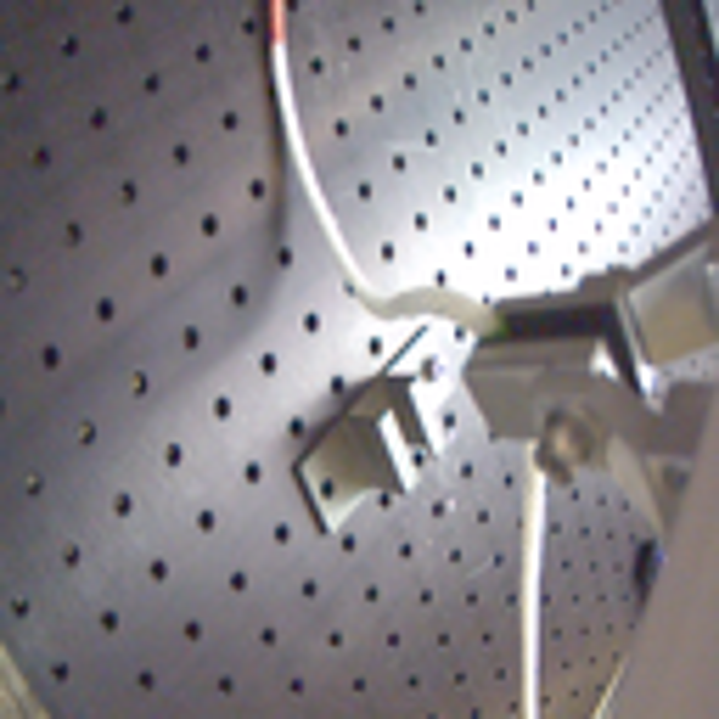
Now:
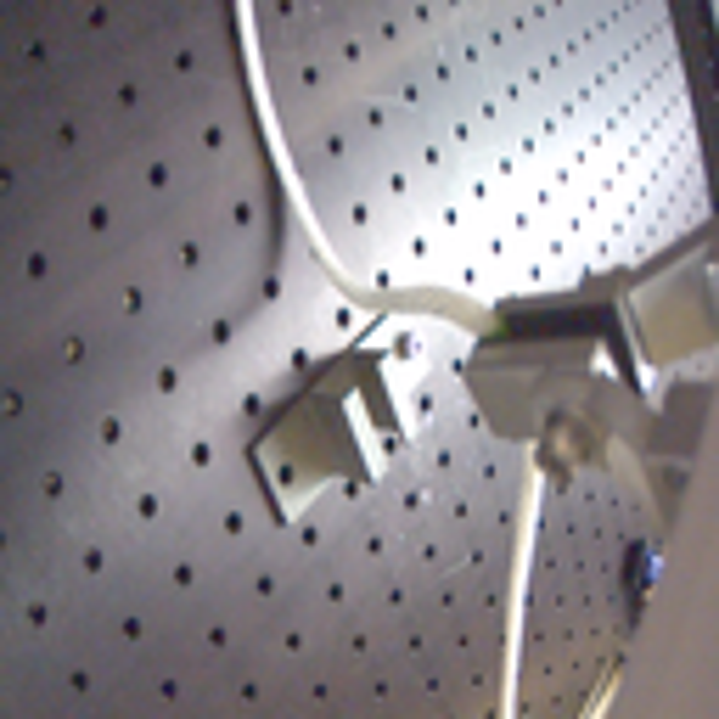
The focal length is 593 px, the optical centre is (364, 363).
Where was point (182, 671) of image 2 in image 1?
[237, 669]
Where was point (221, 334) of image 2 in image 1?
[269, 366]
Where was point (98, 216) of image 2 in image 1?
[159, 264]
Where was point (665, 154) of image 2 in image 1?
[668, 173]
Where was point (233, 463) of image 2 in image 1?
[280, 480]
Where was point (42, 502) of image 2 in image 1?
[113, 521]
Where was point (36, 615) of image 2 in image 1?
[107, 619]
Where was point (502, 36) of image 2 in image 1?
[512, 77]
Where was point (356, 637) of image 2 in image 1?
[391, 635]
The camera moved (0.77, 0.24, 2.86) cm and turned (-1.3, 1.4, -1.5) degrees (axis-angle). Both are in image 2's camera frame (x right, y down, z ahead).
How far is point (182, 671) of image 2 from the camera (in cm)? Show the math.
In image 1: (237, 669)
Lens distortion: too large to triangulate
Depth by eye: about 21.1 cm
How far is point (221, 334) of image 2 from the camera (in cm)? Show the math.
In image 1: (269, 366)
Lens distortion: small
Without the rotation = (269, 366) rotated by (1.3, -1.4, 1.5) degrees = (254, 350)
Disparity in x = 254 - 221 = 33 px
Pixels from centre = 254 - 364 = -110 px
Depth = (focal length * move right - pixels from centre * move ahead) / disparity = (593 * 0.77 - (-110) * 2.86) / 33 = (456.61 - (-314.6)) / 33 = 771.21 / 33 = 23.4 cm
